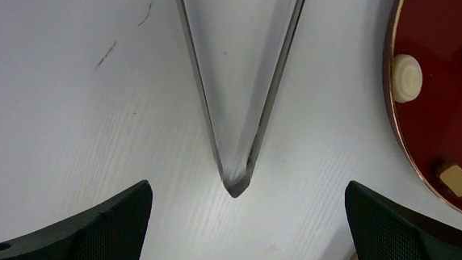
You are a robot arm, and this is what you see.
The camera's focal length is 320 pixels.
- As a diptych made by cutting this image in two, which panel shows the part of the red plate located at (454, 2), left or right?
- Right.
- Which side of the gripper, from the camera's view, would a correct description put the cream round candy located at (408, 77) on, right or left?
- Right.
